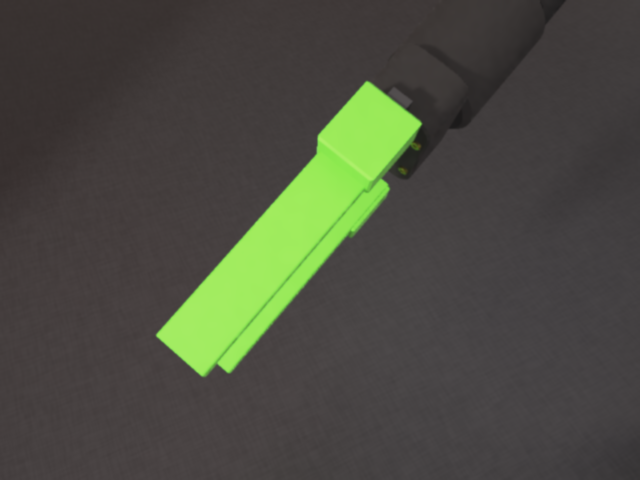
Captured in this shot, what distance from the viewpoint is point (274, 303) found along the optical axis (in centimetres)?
29.0

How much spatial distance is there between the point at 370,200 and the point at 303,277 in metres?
0.053

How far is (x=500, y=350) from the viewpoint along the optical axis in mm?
589

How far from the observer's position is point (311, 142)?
0.775m

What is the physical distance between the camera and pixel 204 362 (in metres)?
0.213

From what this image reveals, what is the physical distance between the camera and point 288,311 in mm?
606

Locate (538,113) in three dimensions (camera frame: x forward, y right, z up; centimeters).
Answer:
(83.7, 31.2, 18.1)

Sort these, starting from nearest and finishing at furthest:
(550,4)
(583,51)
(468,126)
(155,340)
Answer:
(550,4) < (155,340) < (468,126) < (583,51)

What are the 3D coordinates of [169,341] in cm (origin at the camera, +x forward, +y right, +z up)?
(21.4, -5.5, -3.7)

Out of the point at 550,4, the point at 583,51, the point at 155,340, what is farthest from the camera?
the point at 583,51

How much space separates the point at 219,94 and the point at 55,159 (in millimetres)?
237

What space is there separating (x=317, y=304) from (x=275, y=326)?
5.1cm

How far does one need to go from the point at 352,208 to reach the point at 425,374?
0.316 metres

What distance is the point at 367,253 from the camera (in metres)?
0.660

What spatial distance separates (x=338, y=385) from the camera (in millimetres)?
556

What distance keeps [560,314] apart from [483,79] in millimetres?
427

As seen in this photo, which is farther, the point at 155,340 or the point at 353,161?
the point at 155,340

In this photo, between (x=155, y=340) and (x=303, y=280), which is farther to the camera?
(x=155, y=340)

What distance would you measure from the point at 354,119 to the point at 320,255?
0.303 ft

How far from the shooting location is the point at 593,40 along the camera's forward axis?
968 millimetres

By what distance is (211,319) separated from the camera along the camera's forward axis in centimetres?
21.6

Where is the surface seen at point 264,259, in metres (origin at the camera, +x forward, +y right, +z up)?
(0.221, -0.021, -0.007)

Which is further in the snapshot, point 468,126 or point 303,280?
point 468,126
